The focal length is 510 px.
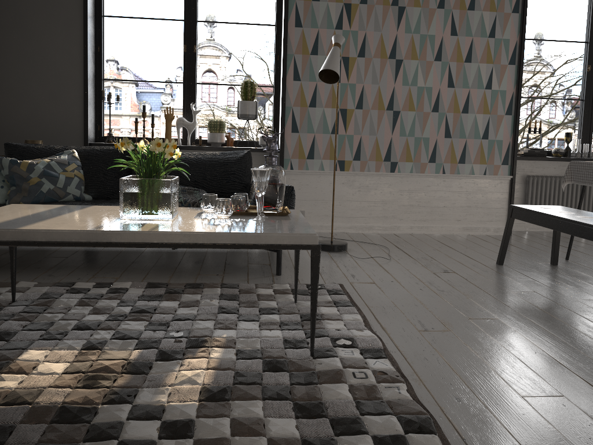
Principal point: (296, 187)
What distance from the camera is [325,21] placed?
4807 millimetres

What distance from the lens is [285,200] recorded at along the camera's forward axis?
326 centimetres

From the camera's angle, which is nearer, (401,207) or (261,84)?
(401,207)

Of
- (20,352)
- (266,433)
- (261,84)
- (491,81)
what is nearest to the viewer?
(266,433)

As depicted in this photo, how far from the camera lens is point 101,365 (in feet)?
6.09

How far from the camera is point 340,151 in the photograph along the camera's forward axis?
4931 mm

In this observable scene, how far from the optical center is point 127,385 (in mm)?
1732

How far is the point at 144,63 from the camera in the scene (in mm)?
34379

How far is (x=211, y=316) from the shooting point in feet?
8.02

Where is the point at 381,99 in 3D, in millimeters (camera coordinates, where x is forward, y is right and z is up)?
(4922, 815, 840)

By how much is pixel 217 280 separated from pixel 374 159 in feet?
7.77

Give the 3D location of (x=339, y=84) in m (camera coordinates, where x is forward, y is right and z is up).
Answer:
(4.87, 0.41, 0.98)

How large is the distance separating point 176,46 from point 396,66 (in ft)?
105

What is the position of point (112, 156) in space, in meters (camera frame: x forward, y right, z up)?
(3.67, -1.32, 0.22)

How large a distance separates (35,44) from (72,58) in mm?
336

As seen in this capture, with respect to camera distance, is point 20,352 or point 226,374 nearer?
point 226,374

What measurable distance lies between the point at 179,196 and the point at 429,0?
10.3ft

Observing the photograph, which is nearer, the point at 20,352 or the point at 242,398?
the point at 242,398

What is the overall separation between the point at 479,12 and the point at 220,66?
31.4 meters

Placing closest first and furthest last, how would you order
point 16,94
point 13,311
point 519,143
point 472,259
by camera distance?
point 13,311 → point 472,259 → point 16,94 → point 519,143

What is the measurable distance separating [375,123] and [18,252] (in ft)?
10.6

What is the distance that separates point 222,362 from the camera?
6.32ft

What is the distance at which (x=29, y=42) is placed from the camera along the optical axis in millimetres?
4577
